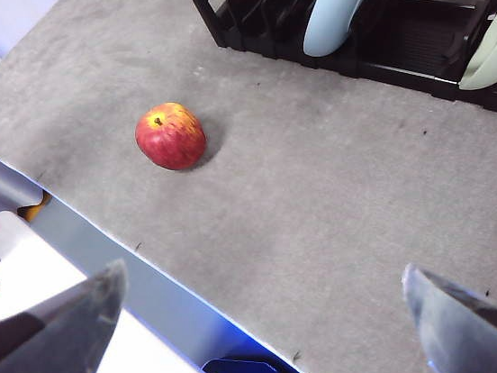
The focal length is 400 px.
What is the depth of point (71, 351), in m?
0.099
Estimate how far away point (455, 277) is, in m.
0.337
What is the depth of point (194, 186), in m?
0.470
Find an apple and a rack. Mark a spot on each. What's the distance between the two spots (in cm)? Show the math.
Apple: pixel (169, 135), depth: about 43.8 cm
Rack: pixel (410, 42), depth: about 46.0 cm
Offset across the image: about 28.7 cm
Depth offset = 46.0 - 43.8 = 2.2 cm
Total distance = sqrt(offset across the image^2 + depth offset^2) = sqrt(28.7^2 + 2.2^2) = 28.8 cm
